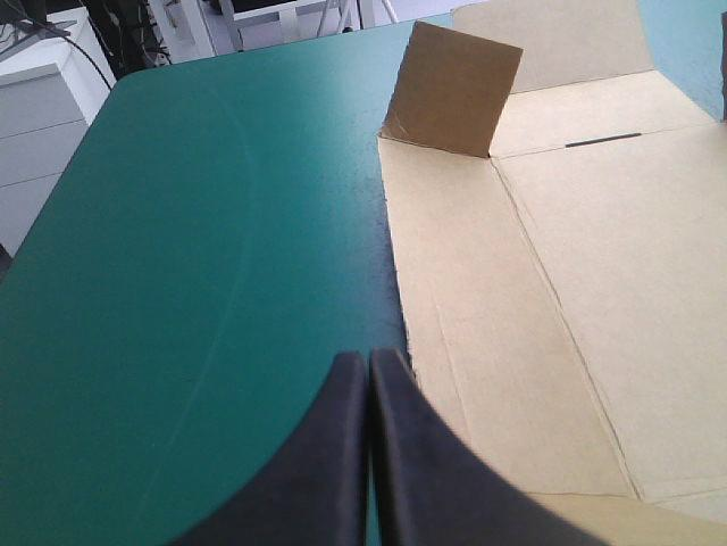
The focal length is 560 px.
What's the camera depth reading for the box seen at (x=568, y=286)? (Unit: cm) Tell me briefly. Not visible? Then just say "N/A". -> That's 35.0 centimetres.
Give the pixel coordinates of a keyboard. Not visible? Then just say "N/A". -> N/A
